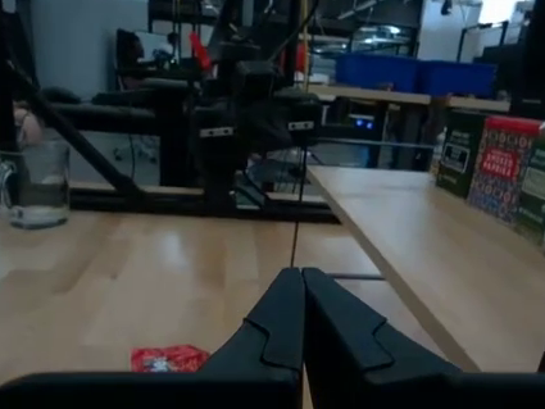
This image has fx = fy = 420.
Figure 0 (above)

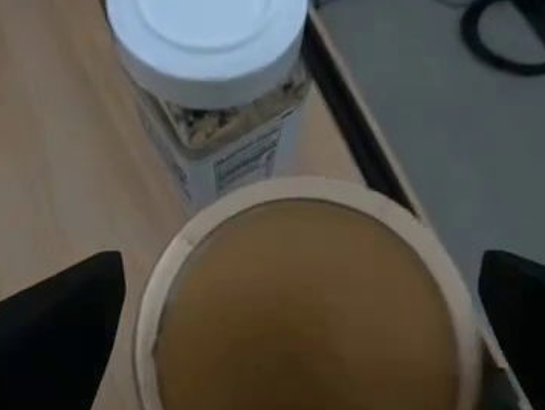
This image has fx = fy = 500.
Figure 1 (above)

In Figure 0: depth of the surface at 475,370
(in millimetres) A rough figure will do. 161 millimetres
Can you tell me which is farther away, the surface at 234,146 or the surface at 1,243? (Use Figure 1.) the surface at 1,243
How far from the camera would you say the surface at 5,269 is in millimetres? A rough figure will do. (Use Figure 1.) 192 millimetres
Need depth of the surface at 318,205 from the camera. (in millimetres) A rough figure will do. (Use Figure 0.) 803 millimetres
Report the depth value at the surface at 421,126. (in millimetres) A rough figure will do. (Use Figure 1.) 1254 millimetres
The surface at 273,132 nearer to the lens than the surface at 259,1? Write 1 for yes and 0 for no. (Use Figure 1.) 0
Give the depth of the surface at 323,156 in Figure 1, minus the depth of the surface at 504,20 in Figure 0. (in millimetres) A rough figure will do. -4921 millimetres
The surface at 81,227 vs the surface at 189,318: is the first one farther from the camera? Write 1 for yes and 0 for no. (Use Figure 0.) 1
